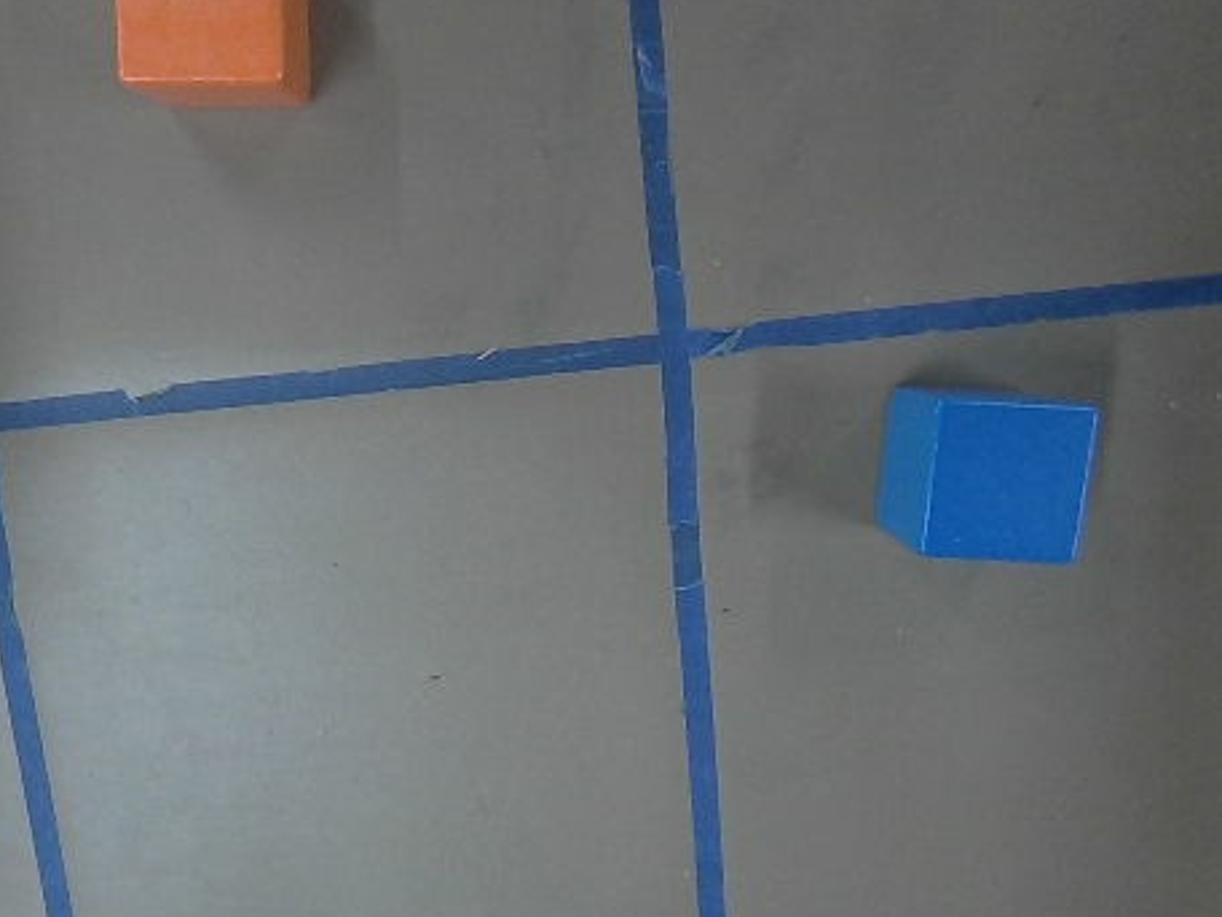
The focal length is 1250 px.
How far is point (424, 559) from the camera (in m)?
0.441
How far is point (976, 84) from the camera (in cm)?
40.2
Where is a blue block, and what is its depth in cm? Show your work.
Location: (987, 473)
Opposite edges: (882, 466), (1085, 485)
Size in the image = sqrt((1085 - 882)^2 + (485 - 466)^2) = 204 px
Real size ≈ 6.2 cm
Depth = focal length * real size / size in the image = 1250 * 6.2 / 204 = 38.0 cm
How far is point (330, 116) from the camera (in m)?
0.413
